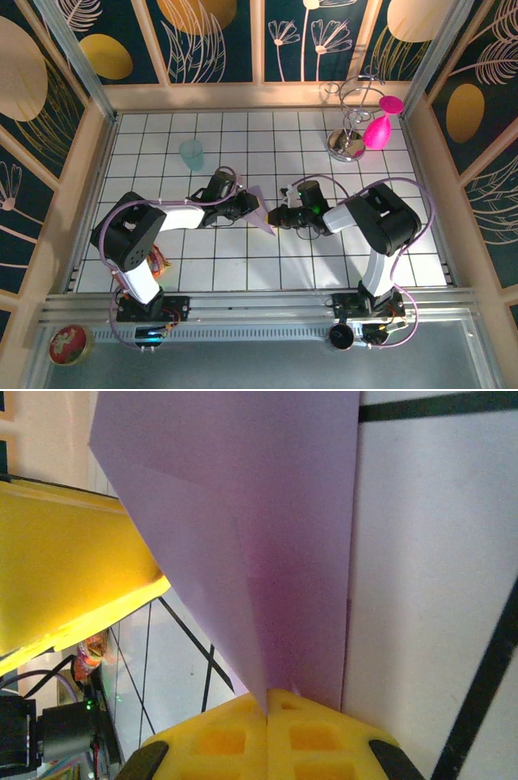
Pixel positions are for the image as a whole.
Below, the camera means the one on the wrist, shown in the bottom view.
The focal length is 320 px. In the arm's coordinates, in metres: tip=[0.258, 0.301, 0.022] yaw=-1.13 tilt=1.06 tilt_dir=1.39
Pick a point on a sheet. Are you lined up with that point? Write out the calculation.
Sheet: at (259, 512)
Going straight down, the gripper lands at: (296, 700)
Offset right in the picture ≈ 0.007 m (measured parallel to the ground, though from here the point appears left of the landing spot)
Offset up in the picture ≈ 0.055 m
Picture right, in the arm's axes = (cos(yaw), sin(yaw)) = (cos(-1.13), sin(-1.13)) = (0.427, -0.904)
Picture up, in the arm's axes = (-sin(yaw), cos(yaw)) = (0.904, 0.427)
Move = offset right × picture right + offset up × picture up = 0.007 × (0.427, -0.904) + 0.055 × (0.904, 0.427) = (0.053, 0.017) m
Goal = tip + move = (0.258, 0.301) + (0.053, 0.017) = (0.311, 0.318) m
Length of the move = √(0.053² + 0.017²) = 0.056 m
Lined up (within 0.02 m)? 0.056 ≥ 0.02, so no
